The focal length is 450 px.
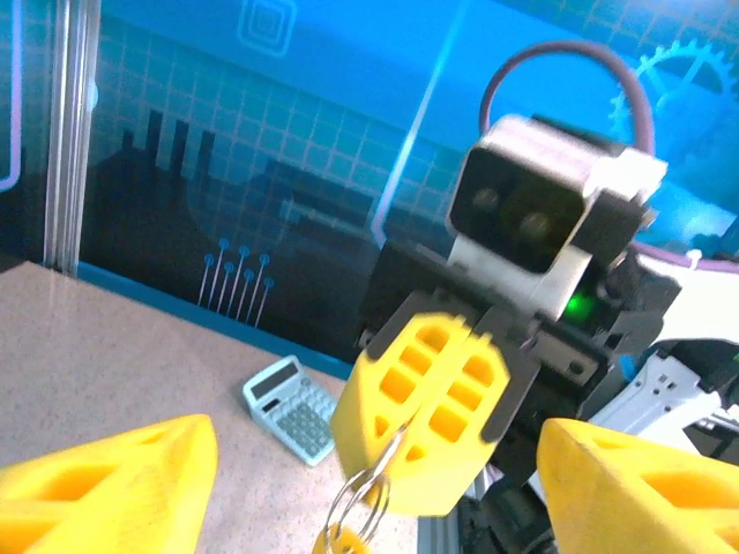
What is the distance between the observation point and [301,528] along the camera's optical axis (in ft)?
1.65

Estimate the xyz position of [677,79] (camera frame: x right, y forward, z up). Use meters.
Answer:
(0.402, 0.581, 0.258)

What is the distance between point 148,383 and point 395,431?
1.879 ft

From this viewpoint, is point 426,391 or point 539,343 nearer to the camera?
point 426,391

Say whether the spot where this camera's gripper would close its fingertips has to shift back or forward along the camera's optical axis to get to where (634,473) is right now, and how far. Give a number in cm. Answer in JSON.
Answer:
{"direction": "back", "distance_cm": 2.6}

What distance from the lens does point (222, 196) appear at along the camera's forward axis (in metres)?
0.72

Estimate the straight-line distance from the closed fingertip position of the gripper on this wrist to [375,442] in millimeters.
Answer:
38

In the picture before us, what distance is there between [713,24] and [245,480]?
2.616 ft

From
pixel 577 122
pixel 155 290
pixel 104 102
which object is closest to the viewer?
pixel 577 122

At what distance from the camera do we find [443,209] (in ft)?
2.25

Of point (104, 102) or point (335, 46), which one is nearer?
point (335, 46)

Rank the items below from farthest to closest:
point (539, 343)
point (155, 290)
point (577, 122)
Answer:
point (155, 290) > point (577, 122) > point (539, 343)

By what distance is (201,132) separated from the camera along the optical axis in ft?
2.25

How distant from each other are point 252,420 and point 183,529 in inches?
22.35

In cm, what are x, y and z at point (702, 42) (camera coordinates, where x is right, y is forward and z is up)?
(42.0, 56.2, 29.5)

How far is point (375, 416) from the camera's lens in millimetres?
133

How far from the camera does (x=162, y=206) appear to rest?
742 mm

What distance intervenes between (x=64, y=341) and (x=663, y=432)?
28.92 inches

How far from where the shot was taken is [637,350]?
27.7cm

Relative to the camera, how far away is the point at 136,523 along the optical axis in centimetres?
6.5

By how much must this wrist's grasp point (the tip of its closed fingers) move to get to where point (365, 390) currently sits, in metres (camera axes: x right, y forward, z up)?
(-0.002, 0.045, -0.001)

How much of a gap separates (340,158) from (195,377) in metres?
0.38

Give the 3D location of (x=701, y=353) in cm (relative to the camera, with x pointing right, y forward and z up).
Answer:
(31.4, 42.0, -7.3)

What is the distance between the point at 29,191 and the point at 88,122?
0.14m

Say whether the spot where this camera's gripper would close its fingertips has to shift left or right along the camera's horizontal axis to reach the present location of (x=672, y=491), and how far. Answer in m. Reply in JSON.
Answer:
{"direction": "right", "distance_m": 0.047}

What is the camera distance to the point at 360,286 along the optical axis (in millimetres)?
753

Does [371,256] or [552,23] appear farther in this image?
[371,256]
